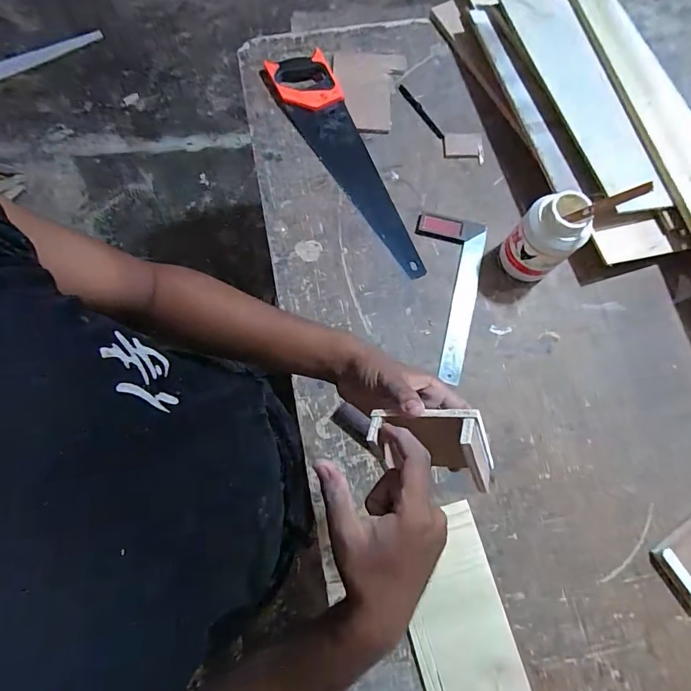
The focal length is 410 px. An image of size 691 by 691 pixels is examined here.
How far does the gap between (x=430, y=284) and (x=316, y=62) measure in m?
0.506

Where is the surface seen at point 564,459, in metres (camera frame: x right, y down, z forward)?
(0.355, 0.184, 0.671)

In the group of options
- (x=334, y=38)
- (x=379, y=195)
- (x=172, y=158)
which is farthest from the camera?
(x=172, y=158)

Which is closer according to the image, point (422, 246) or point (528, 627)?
point (528, 627)

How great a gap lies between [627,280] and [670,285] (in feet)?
0.264

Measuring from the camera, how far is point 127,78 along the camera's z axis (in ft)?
5.649

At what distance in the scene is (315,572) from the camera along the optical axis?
1.998 ft

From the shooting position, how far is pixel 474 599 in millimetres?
606

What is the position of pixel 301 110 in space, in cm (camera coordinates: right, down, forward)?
(-8.6, -45.5, 80.1)

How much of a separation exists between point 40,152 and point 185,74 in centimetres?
66.1

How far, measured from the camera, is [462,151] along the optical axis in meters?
0.810

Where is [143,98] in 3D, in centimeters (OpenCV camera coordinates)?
(-83.4, -101.9, 170.9)

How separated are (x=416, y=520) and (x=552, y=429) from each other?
479 millimetres

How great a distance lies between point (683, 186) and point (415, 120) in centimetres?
49.1

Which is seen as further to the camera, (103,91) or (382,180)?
(103,91)

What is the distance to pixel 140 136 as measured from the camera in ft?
5.474

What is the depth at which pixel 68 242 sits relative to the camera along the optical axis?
1.093 feet

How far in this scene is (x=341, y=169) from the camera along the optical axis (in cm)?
78.8

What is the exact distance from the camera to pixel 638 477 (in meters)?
0.664

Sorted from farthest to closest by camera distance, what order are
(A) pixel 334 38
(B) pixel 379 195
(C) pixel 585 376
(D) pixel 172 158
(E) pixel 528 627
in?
1. (D) pixel 172 158
2. (A) pixel 334 38
3. (B) pixel 379 195
4. (C) pixel 585 376
5. (E) pixel 528 627

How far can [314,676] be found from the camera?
32.3 cm

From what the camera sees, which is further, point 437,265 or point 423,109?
point 423,109

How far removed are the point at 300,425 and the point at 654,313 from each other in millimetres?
652
